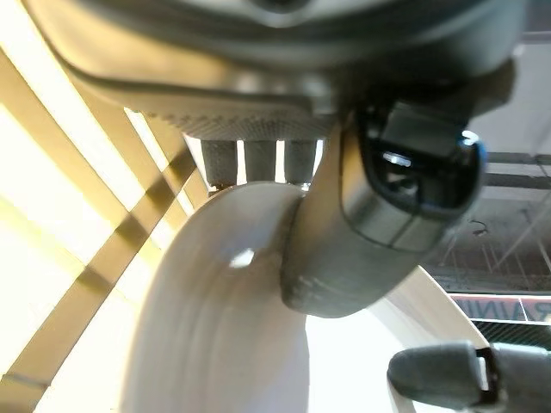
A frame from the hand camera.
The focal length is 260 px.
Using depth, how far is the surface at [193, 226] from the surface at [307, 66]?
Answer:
around 0.066 m
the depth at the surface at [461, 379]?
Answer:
around 0.108 m
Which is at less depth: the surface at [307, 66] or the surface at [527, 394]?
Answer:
the surface at [307, 66]
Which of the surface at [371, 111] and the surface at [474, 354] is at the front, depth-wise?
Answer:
the surface at [371, 111]
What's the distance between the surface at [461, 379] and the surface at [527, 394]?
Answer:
around 0.032 m
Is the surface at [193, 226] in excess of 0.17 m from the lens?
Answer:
no
